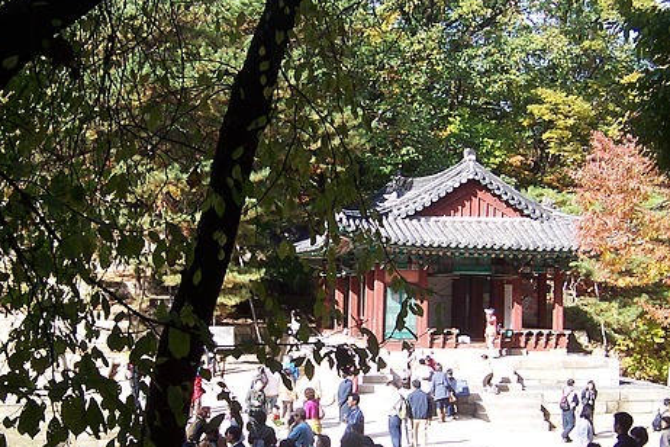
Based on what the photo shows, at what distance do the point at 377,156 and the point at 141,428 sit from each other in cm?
3514

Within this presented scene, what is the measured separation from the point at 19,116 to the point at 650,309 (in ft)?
78.9

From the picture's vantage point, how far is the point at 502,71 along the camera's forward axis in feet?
127

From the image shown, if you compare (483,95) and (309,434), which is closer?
(309,434)

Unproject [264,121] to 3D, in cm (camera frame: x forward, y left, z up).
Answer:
(540, 37, 54)

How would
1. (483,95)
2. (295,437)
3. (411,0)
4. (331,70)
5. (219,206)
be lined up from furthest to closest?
(483,95) > (295,437) > (411,0) > (331,70) > (219,206)

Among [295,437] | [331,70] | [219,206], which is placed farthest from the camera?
[295,437]

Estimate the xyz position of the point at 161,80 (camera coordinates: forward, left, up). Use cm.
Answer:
(647, 109, 89)

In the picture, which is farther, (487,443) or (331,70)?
(487,443)

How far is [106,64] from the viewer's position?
5.99 metres

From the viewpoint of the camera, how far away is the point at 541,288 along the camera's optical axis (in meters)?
36.6

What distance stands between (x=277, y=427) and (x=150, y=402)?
17.4 metres

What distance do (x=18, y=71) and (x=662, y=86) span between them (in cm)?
744

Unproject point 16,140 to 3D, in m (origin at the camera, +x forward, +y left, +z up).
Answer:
(5.89, 1.82, 0.47)

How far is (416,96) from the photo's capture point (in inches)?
1460

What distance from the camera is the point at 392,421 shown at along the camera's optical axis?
1934 cm

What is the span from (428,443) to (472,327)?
16621mm

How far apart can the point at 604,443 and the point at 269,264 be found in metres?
16.3

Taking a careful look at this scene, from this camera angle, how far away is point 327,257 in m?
5.17

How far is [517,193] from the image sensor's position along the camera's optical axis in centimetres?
3613

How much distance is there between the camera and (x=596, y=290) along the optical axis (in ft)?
117

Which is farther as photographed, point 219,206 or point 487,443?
point 487,443

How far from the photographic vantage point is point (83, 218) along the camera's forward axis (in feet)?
14.8
